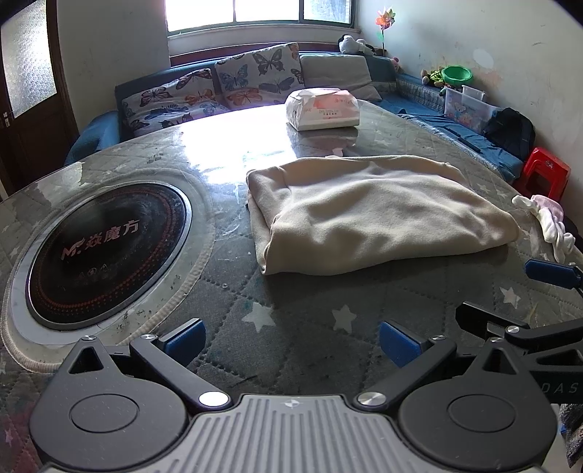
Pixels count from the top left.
> Along the viewing direction, how far away is the spot at pixel [257, 177]?
264 millimetres.
> Tell me if the spot at pixel [356, 29] is farther away than the spot at pixel [123, 303].
Yep.
> How do the spot at pixel [384, 387] and the spot at pixel [376, 363] compare, which is closer to the camera?
The spot at pixel [384, 387].
> depth check: the spot at pixel [183, 384] vs the spot at pixel [80, 282], which is farther
The spot at pixel [80, 282].
